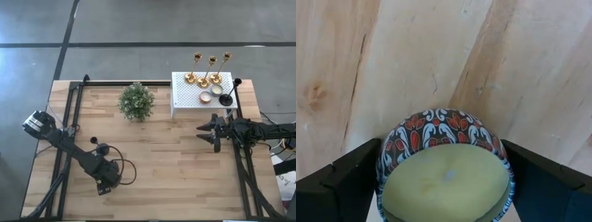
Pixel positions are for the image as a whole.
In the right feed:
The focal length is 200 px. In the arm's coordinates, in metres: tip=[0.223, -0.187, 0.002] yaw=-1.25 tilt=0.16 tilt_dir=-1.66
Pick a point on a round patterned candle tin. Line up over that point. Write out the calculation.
Round patterned candle tin: at (444, 176)
Where the gripper would land: (439, 147)
Gap right in the image ≈ -0.002 m
Gap up in the image ≈ -0.003 m
Image right, in the arm's axes = (cos(yaw), sin(yaw)) = (cos(-1.25), sin(-1.25)) = (0.315, -0.949)
Image up, in the arm's axes = (-sin(yaw), cos(yaw)) = (0.949, 0.315)
Move = gap right * image right + gap up * image up = -0.002 * (0.315, -0.949) + (-0.003) * (0.949, 0.315) = (-0.003, 0.001) m
Goal = tip + move = (0.223, -0.187) + (-0.003, 0.001) = (0.220, -0.186) m
Length of the move = sqrt((-0.003)^2 + 0.001^2) = 0.003 m
Lined up to begin with (within 0.02 m)? 0.003 < 0.02, so yes
